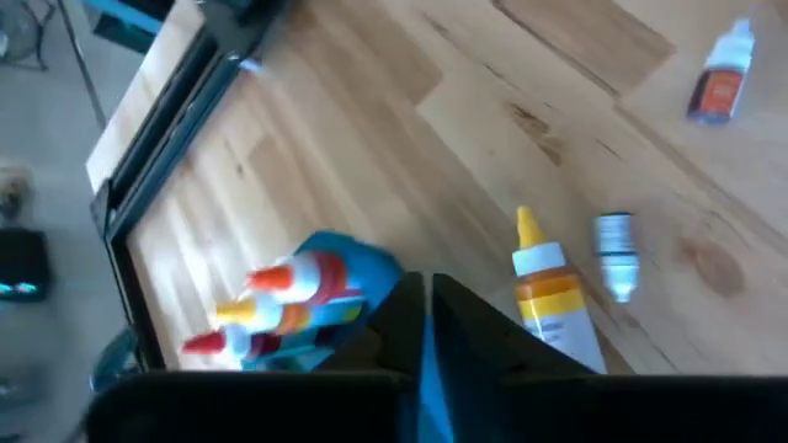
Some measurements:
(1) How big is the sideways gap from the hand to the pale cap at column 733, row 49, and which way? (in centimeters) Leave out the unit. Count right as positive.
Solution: +15.4
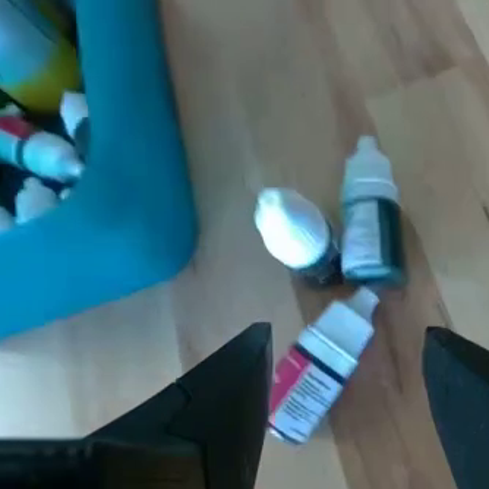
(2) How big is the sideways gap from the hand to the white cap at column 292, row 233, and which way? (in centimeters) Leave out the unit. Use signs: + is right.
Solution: -1.6
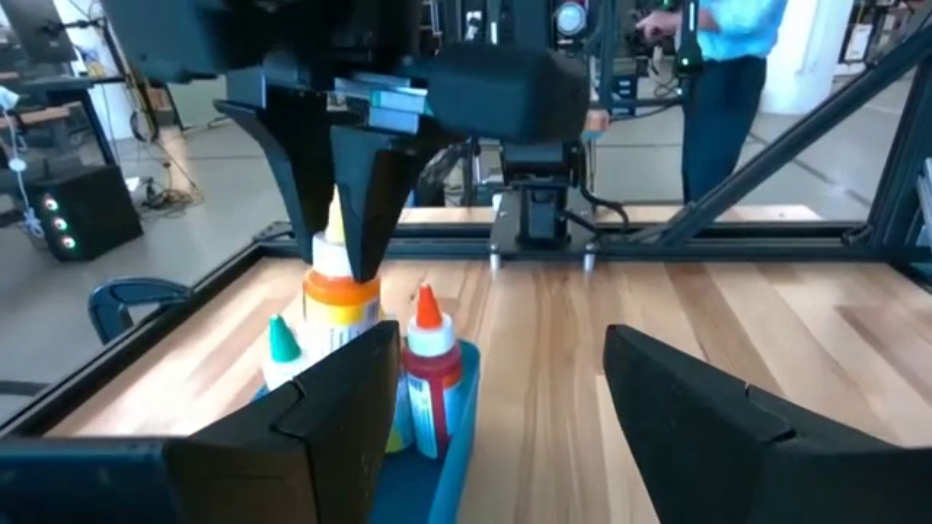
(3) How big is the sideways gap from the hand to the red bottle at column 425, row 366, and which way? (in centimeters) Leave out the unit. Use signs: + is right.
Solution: -3.6
